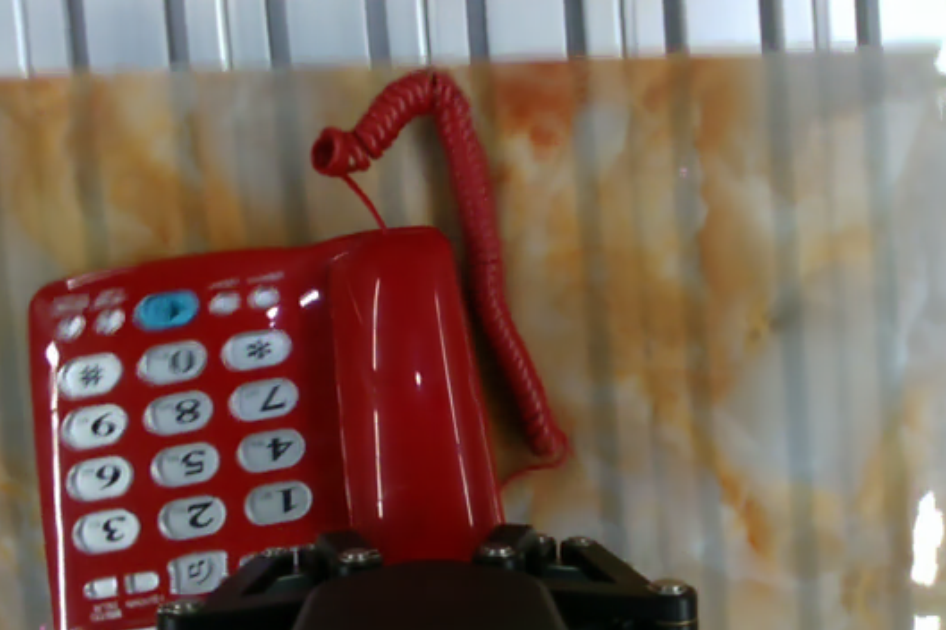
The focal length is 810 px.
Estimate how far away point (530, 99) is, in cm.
33.2
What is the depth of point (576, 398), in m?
0.339
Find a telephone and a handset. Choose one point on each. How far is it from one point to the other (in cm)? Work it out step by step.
Telephone: pixel (260, 405), depth ≈ 29.2 cm
Handset: pixel (431, 383), depth ≈ 27.4 cm
Offset across the image ≈ 6.3 cm
Depth offset = 29.2 - 27.4 = 1.8 cm
Total distance = sqrt(offset across the image^2 + depth offset^2) = sqrt(6.3^2 + 1.8^2) = 6.6 cm
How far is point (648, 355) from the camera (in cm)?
33.9
